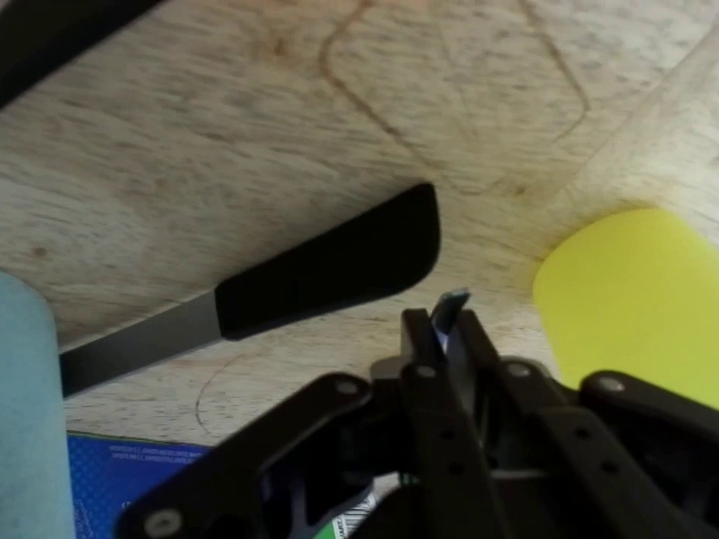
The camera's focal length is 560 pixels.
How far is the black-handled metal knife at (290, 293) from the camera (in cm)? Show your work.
Real span ≈ 10.9 cm
Edges: (105, 382), (439, 223)
Span in pixels = √((439 − 105)² + (382 − 223)²) = 370 px
Distance from the camera = focal length × real span / span in pixels = 560 × 10.9 / 370 = 16.5 cm
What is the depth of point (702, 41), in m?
0.136
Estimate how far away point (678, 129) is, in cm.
15.9
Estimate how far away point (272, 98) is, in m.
0.120
